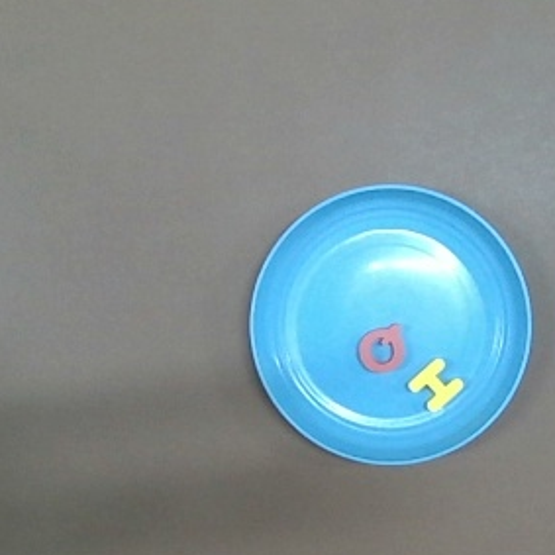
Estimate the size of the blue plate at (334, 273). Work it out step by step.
Actual span ≈ 19.7 cm
Opposite edges: (291, 425), (490, 226)
Apparent span = √((490 − 291)² + (425 − 226)²) = 281 px
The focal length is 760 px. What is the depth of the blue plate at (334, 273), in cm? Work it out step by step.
Distance from the camera = focal length × actual span ÷ apparent span = 760 × 19.7 ÷ 281 = 53.3 cm
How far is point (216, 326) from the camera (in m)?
0.557
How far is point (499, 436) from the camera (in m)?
0.563
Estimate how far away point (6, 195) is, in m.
0.550
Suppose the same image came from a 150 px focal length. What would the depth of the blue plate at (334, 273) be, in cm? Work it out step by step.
Distance from the camera = focal length × actual span ÷ apparent span = 150 × 19.7 ÷ 281 = 10.5 cm
